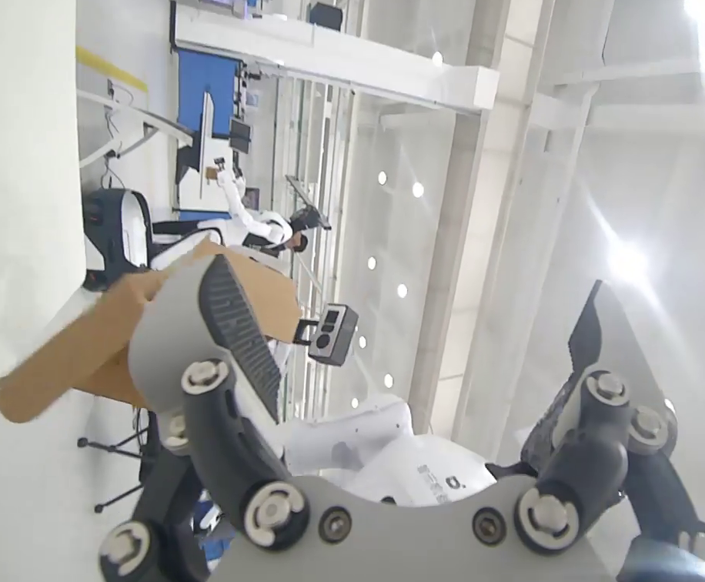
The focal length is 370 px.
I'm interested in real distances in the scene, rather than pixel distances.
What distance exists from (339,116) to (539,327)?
5.13 meters

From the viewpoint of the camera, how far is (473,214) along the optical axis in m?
5.29

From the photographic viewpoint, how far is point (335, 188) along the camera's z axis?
7.30 m

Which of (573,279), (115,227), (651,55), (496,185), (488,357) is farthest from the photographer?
(488,357)

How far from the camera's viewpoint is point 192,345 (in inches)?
3.56

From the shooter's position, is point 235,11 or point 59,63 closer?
point 59,63

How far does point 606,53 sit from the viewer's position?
3733 millimetres

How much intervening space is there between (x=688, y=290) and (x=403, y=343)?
4.65 m

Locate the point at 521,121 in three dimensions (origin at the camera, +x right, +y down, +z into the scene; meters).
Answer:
(2.427, -2.469, 4.885)

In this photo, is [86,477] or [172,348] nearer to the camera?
[172,348]

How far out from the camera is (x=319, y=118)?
22.659 feet

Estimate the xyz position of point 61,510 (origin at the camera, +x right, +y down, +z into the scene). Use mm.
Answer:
(-1697, 1276, 2368)

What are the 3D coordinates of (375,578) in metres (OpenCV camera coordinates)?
(0.003, 0.042, 0.054)

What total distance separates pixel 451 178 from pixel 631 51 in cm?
287.3

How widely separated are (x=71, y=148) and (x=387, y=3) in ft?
23.23

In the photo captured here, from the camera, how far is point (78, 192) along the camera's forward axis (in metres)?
0.64

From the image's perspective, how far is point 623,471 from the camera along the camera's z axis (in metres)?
0.06

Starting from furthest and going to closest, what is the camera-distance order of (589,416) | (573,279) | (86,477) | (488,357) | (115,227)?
(488,357)
(573,279)
(86,477)
(115,227)
(589,416)

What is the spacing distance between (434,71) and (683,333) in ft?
15.16

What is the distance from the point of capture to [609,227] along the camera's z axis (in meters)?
4.00

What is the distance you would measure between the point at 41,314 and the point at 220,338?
57.9 cm

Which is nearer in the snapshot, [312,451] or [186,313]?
[186,313]

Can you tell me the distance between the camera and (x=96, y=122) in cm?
256.3
